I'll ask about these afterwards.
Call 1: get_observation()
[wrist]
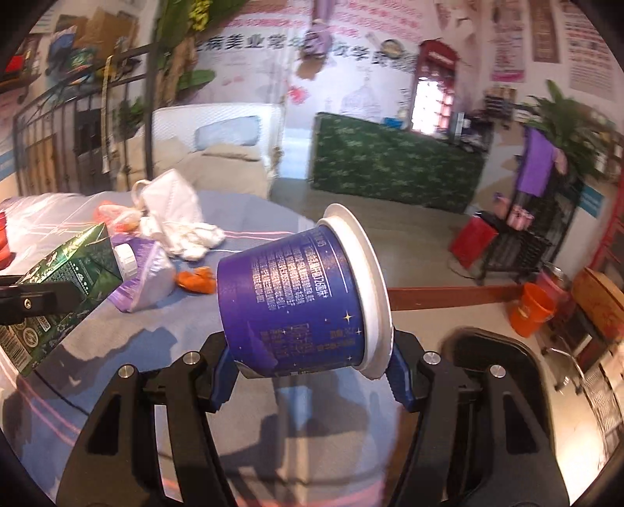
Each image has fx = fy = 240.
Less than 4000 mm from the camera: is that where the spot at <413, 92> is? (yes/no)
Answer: Yes.
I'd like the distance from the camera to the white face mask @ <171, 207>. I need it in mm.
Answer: The white face mask @ <171, 207> sits about 323 mm away.
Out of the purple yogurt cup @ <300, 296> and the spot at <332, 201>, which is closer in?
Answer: Closer: the purple yogurt cup @ <300, 296>
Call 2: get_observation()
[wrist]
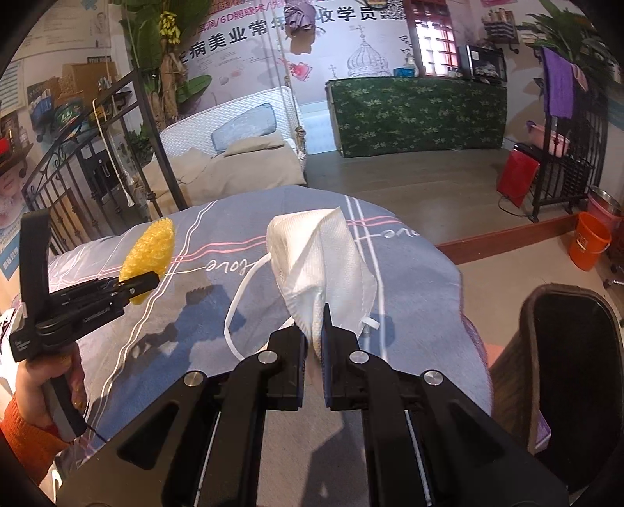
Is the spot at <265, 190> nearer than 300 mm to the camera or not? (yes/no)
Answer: No.
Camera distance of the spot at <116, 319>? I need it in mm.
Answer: Approximately 283 mm.
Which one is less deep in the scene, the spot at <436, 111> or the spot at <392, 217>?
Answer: Should be the spot at <392, 217>.
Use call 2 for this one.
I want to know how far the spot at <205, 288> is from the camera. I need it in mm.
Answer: 308 mm, roughly.
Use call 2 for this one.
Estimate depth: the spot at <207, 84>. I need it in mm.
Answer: Looks like 1858 mm.
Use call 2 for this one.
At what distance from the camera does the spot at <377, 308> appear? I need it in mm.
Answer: Somewhere near 220 mm.
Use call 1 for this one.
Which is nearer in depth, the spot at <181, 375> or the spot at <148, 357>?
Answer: Going with the spot at <181, 375>.
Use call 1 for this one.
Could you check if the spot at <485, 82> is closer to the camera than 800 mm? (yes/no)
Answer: No.
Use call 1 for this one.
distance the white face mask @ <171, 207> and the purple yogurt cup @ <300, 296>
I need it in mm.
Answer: Roughly 329 mm.
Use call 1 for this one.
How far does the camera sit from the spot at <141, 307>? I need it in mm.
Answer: The spot at <141, 307> sits about 219 mm away.
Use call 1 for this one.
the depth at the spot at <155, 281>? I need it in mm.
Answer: About 231 mm from the camera.
